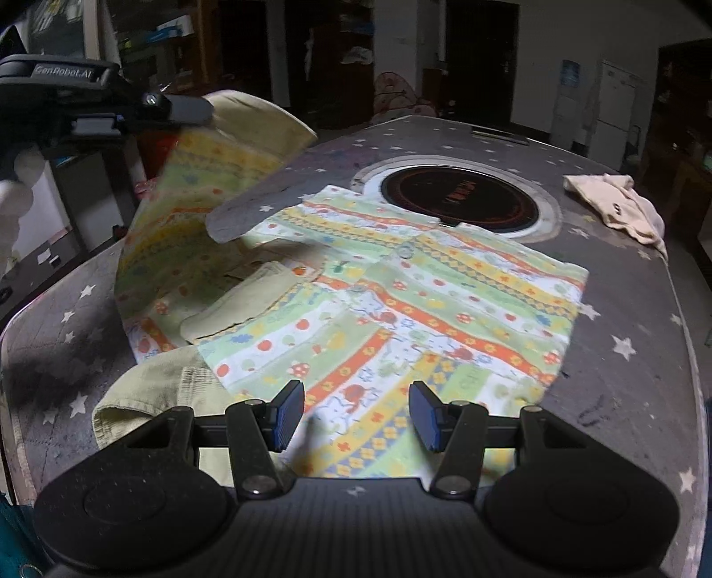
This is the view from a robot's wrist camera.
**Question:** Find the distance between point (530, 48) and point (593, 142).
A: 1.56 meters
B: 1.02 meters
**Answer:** A

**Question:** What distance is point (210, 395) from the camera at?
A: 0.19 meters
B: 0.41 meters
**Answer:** A

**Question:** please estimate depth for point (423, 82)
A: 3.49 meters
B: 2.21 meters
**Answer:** A

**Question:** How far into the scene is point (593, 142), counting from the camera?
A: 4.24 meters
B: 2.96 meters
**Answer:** B

